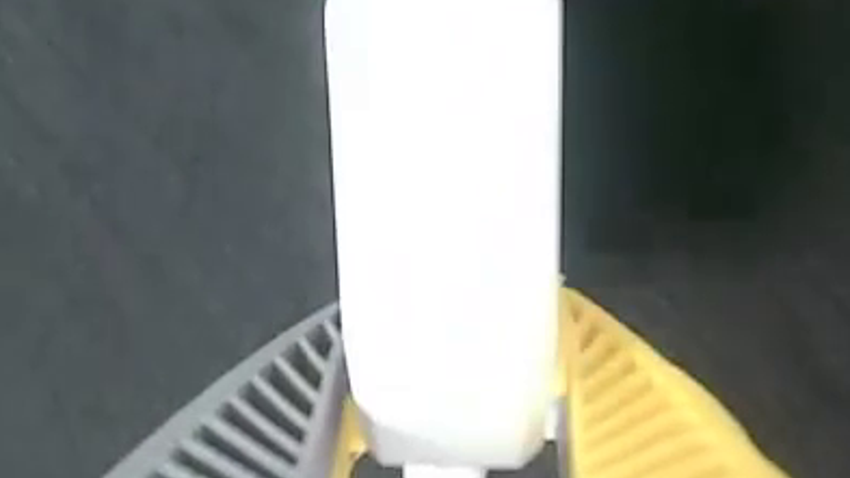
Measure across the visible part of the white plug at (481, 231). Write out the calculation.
Real size ≈ 2.2 cm
Edge pixels: (338, 231), (559, 231)
Apparent size = 559 - 338 = 221 px
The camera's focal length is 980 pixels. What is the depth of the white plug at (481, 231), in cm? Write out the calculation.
Depth = focal length × real size / apparent size = 980 × 2.2 / 221 = 9.8 cm
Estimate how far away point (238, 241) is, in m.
0.143
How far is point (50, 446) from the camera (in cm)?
15.8
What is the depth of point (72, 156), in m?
0.145
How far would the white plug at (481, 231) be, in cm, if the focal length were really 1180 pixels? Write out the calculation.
Depth = focal length × real size / apparent size = 1180 × 2.2 / 221 = 11.7 cm
